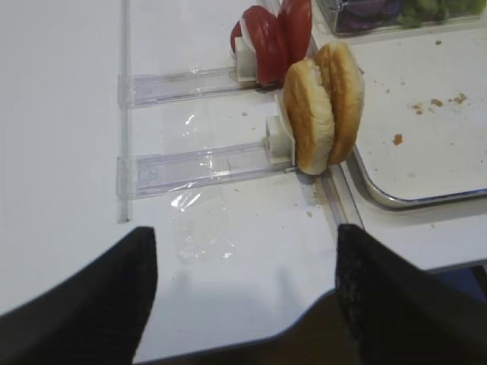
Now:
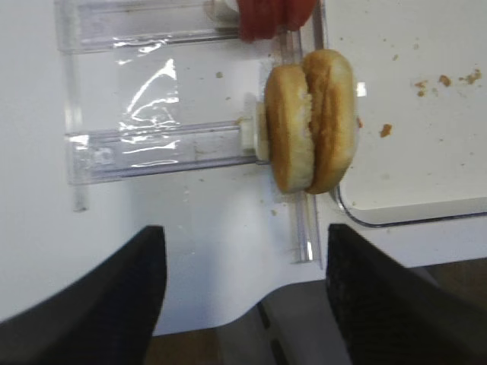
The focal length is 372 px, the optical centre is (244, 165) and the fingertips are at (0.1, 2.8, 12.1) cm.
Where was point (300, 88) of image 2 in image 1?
[309, 62]
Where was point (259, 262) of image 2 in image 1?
[301, 264]
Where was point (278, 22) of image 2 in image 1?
[287, 61]
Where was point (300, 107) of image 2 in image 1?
[311, 70]
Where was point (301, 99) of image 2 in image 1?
[311, 66]
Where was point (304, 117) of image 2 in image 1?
[316, 76]
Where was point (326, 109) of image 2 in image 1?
[332, 70]
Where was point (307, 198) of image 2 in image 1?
[340, 200]
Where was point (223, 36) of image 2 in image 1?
[245, 90]
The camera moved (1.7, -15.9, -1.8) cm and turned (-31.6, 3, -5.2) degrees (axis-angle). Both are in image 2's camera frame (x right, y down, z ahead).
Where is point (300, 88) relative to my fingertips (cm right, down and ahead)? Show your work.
In image 1: (309, 62)
Lens distortion: small
Corrected for the turn = (309, 62) rotated by (31.6, -3, 5.2) degrees = (335, -222)
Parallax in y = -222 - 88 = -310 px
Pixels from centre = -222 - 165 = -387 px
Depth = (focal length * move down - pixels from centre * move ahead) / parallax = (372 * (-15.9) - (-387) * (-1.8)) / (-310) = (-5914.8 - 696.6) / (-310) = -6611.4 / (-310) = 21.3 cm
Right of the camera = (x - centre x) * depth / focal length = (300 - 244) * 21.3 / 372 = 3.2 cm
Down from the camera = (y - centre y) * depth / focal length = (88 - 165) * 21.3 / 372 = -4.4 cm
Offset = (right, down, depth) - fingertips = (3.2, -4.4, 21.3) - (0.1, 2.8, 12.1) = (3.1, -7.2, 9.2) cm
If I closed now, would that point be between the fingertips? no
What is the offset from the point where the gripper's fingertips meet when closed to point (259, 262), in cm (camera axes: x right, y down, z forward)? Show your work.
In image 1: (301, 264)
Lens distortion: small
Corrected for the turn = (301, 264) rotated by (31.6, -3, 5.2) degrees = (281, 58)
Parallax in y = 58 - 262 = -204 px
Pixels from centre = 58 - 165 = -107 px
Depth = (focal length * move down - pixels from centre * move ahead) / parallax = (372 * (-15.9) - (-107) * (-1.8)) / (-204) = (-5914.8 - 192.6) / (-204) = -6107.4 / (-204) = 29.9 cm
Right of the camera = (x - centre x) * depth / focal length = (259 - 244) * 29.9 / 372 = 1.2 cm
Down from the camera = (y - centre y) * depth / focal length = (262 - 165) * 29.9 / 372 = 7.8 cm
Offset = (right, down, depth) - fingertips = (1.2, 7.8, 29.9) - (0.1, 2.8, 12.1) = (1.1, 5.0, 17.8) cm
If I closed now, would that point be between the fingertips? no
